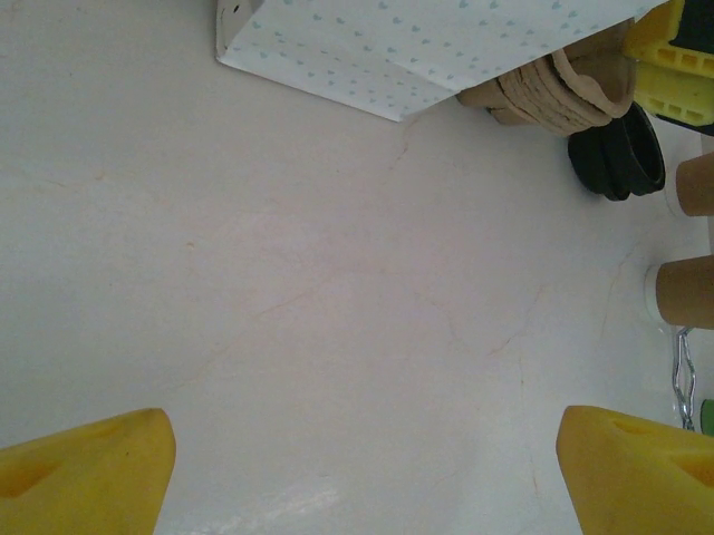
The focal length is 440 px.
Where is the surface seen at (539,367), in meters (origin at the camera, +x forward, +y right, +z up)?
(0.334, 0.139, -0.077)

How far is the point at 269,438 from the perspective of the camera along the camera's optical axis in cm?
20.4

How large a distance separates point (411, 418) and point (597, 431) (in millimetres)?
186

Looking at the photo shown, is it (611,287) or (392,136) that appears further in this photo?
(611,287)

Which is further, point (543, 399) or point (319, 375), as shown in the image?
point (543, 399)

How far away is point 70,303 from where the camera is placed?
162mm

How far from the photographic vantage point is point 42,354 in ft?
0.513

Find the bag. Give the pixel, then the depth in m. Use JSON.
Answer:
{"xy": [423, 46], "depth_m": 0.184}

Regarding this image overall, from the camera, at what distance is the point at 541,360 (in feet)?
1.103

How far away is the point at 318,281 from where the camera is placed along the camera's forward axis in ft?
0.741

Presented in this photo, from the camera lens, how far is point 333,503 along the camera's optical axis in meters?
0.221

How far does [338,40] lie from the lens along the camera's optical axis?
18.3 cm

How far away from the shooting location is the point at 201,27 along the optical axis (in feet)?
0.654

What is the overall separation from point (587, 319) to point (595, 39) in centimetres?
22.2

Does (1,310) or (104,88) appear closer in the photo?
(1,310)

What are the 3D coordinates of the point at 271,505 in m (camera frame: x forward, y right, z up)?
(0.202, -0.040, -0.111)

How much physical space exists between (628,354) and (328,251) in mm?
352

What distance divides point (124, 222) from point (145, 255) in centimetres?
1.5
